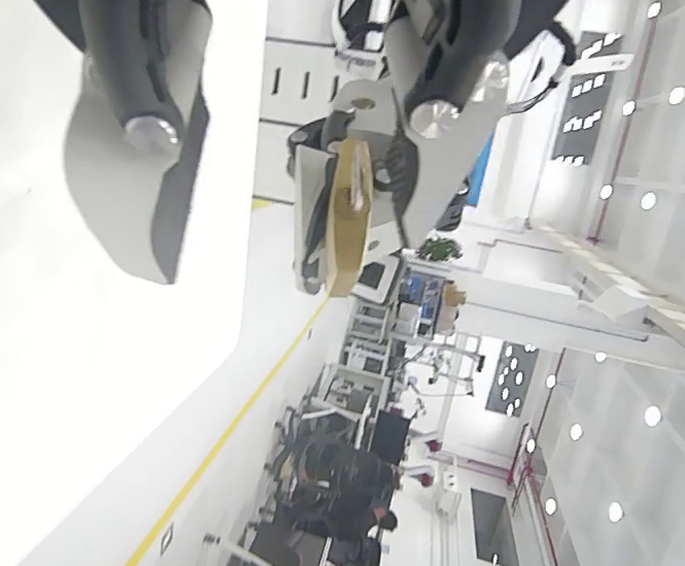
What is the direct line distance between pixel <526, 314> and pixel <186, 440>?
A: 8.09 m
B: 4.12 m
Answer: B
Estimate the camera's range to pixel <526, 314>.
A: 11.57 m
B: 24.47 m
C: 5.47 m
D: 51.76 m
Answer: C
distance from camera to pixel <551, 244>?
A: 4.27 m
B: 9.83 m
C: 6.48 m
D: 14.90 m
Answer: C
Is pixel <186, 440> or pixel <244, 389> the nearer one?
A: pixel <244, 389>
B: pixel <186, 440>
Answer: B
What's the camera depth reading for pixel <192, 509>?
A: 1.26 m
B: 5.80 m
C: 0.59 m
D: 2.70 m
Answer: D
